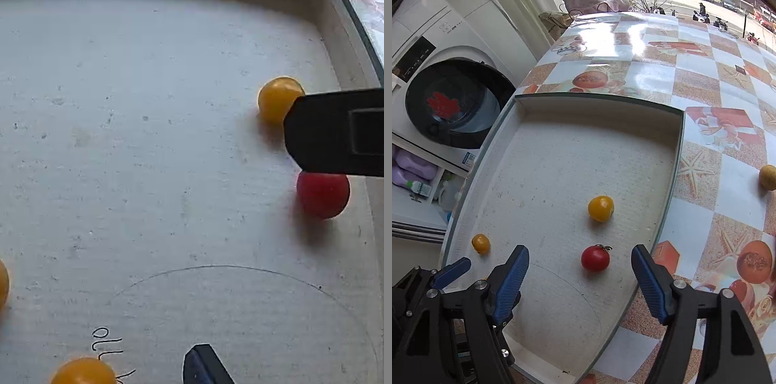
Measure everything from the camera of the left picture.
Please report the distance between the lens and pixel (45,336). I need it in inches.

4.8 inches

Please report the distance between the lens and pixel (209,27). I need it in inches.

8.0 inches

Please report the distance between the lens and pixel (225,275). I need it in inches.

5.8 inches

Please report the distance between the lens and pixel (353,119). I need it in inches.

3.5 inches

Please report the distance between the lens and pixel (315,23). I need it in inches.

9.1 inches

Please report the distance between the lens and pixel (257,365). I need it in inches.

5.4 inches

